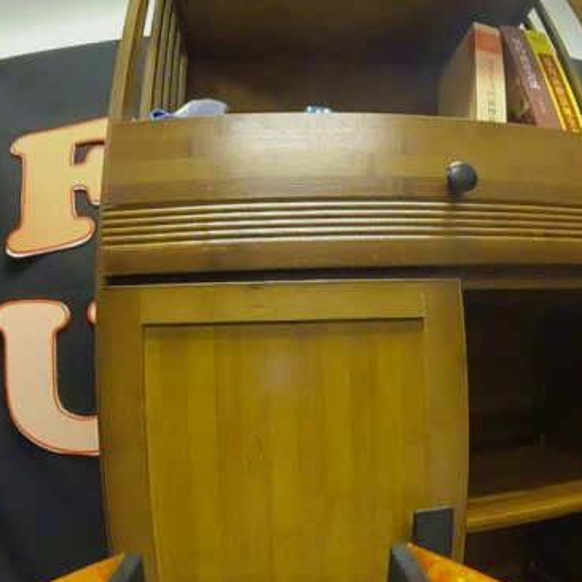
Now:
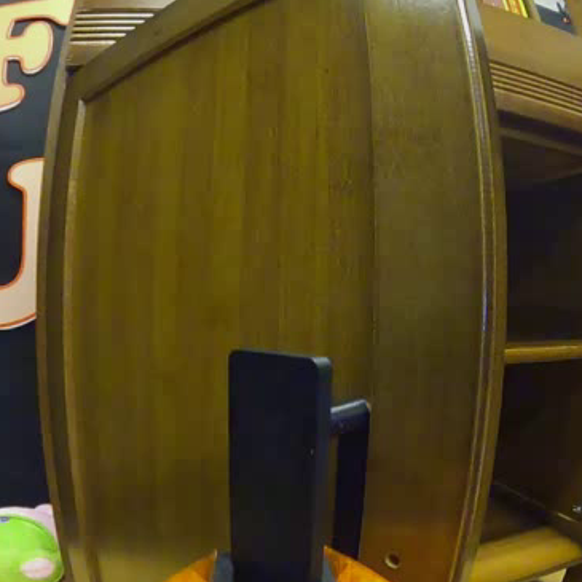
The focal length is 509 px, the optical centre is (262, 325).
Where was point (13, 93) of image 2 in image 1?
[83, 226]
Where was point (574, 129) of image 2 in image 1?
out of view
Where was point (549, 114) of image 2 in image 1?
out of view
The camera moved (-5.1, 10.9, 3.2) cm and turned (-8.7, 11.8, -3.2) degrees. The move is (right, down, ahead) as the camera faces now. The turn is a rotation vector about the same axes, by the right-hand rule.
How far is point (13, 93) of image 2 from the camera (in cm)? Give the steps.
Match in image 1: (83, 226)
Lens distortion: too large to triangulate
Depth by eye ≈ 79.5 cm
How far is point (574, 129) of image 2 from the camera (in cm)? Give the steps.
Match in image 1: out of view, so can't triangulate
Depth by eye ≈ 40.4 cm
